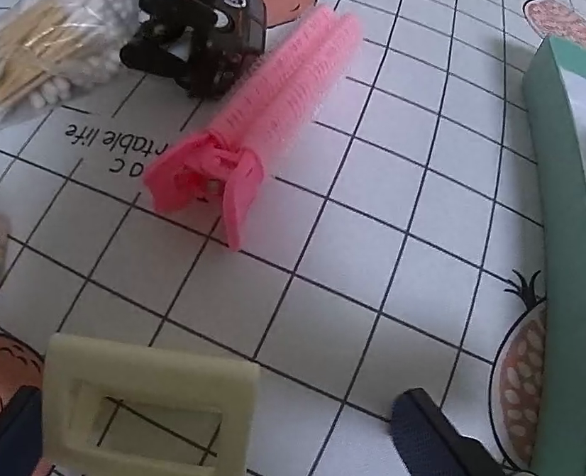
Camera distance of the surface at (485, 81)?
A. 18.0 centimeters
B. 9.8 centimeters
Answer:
A
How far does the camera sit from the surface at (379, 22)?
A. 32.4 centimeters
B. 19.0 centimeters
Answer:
B
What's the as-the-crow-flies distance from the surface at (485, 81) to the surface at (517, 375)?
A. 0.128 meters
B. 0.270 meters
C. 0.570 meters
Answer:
A
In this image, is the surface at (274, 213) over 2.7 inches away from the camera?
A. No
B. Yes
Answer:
B
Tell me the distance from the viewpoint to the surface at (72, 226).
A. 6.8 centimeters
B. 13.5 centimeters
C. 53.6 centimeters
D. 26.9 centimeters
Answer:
B
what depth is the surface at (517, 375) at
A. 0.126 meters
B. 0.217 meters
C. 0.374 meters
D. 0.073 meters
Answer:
A
